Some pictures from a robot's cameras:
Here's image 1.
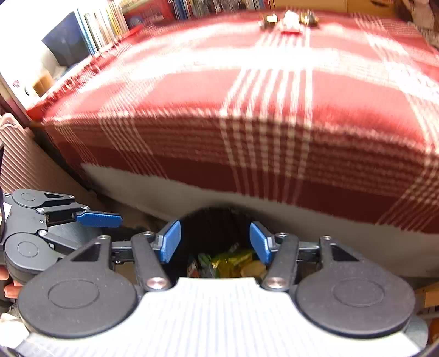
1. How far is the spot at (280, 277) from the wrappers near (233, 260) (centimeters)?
37.2
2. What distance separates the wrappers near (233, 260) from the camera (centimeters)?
40.1
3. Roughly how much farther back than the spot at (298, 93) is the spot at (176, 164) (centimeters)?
11.6
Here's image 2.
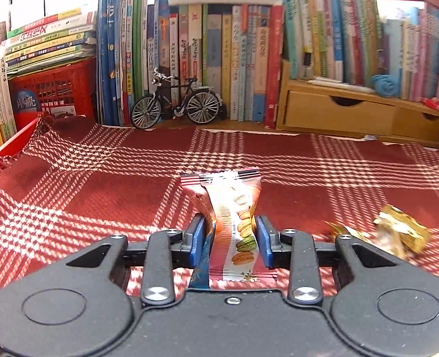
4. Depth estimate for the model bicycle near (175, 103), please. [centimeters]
47.8
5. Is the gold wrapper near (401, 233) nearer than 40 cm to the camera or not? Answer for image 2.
yep
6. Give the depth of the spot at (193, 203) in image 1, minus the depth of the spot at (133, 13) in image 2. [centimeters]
17.6
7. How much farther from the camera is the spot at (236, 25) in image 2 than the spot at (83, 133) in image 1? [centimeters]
8.0
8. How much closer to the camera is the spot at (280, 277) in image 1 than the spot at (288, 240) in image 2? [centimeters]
4.4
